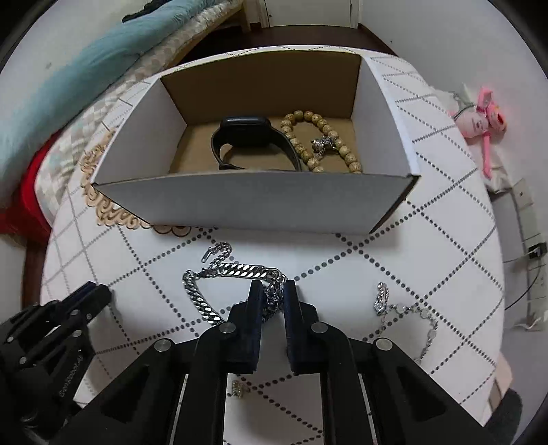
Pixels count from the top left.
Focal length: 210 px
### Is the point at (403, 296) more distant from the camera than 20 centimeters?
No

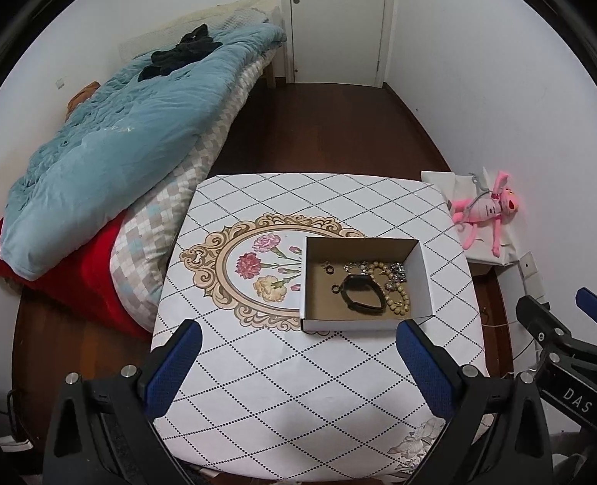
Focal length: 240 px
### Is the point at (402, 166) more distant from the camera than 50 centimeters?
Yes

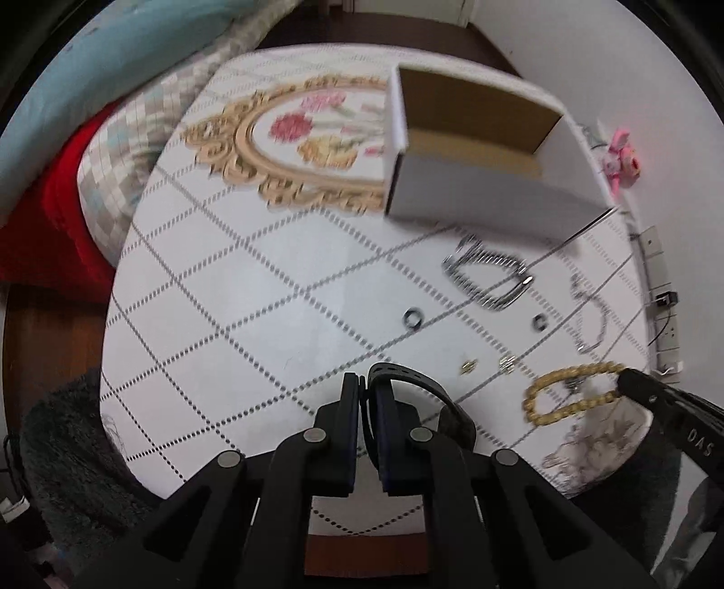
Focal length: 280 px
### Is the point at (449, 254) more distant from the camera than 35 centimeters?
No

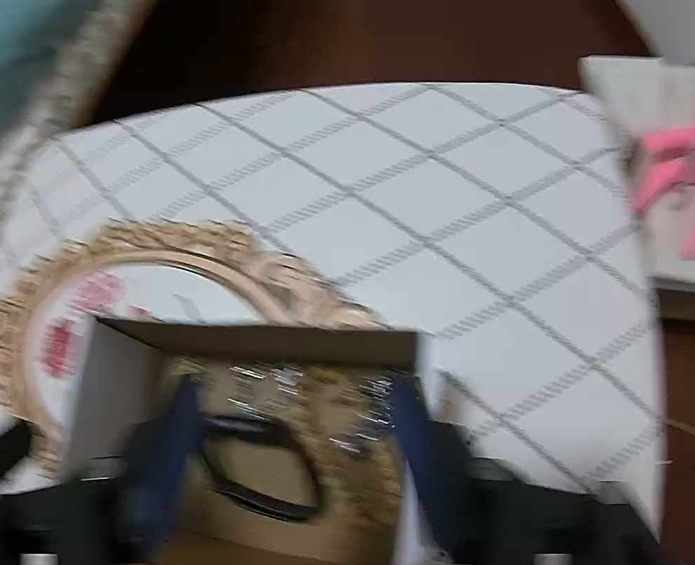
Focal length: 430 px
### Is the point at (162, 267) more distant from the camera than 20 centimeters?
Yes

